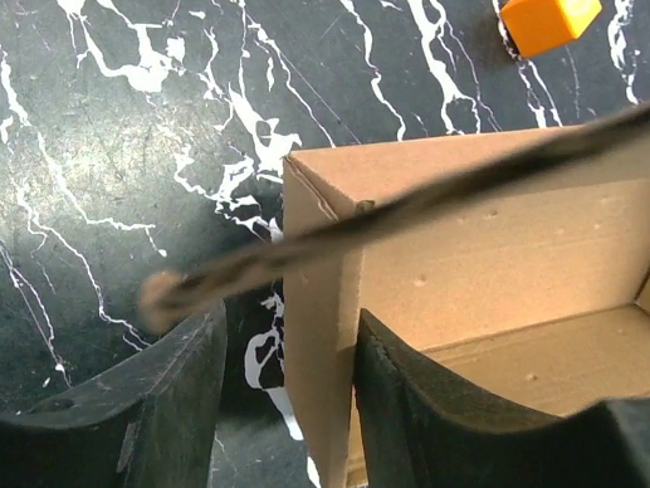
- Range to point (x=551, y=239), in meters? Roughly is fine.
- ~0.19 meters
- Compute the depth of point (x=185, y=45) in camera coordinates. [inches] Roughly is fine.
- ~7 inches
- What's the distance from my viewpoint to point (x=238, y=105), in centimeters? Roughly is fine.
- ~18 centimeters
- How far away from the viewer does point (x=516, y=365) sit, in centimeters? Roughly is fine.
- ~19 centimeters
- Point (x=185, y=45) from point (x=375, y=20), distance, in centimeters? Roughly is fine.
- ~9 centimeters
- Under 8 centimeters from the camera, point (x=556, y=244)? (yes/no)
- no
